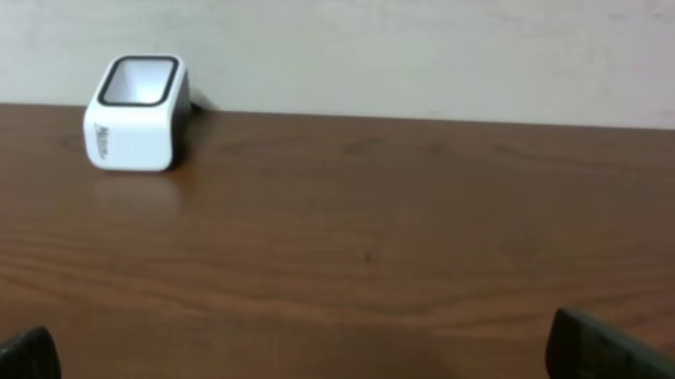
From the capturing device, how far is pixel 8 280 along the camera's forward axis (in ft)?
1.084

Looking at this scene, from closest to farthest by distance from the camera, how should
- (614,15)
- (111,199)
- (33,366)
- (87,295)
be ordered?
(33,366) < (87,295) < (111,199) < (614,15)

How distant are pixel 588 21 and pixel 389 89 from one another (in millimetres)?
215

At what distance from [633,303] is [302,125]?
0.363 meters

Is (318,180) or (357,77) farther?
(357,77)

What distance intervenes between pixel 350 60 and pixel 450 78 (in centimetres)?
11.6

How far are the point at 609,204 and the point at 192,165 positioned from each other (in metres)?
0.387

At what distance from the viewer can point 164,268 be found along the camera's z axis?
0.350 metres

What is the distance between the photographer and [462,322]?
321 millimetres

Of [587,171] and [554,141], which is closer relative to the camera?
[587,171]

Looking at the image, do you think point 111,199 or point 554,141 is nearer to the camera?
point 111,199

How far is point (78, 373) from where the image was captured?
271 mm

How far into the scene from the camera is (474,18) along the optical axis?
532mm

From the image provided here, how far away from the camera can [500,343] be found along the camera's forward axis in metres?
0.308

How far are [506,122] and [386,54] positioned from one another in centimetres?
16.5

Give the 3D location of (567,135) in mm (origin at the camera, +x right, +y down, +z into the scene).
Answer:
(254, -60, 566)

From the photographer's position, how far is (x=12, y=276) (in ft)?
1.100

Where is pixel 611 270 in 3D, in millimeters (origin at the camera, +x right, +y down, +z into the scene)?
(197, 59, 371)

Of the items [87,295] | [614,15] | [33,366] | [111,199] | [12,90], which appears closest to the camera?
[33,366]

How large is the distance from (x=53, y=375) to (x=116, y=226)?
328 millimetres

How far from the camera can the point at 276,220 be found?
40.7cm

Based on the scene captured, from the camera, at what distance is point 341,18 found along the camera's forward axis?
537mm

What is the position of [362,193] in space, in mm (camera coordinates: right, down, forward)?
(21, 4, 449)
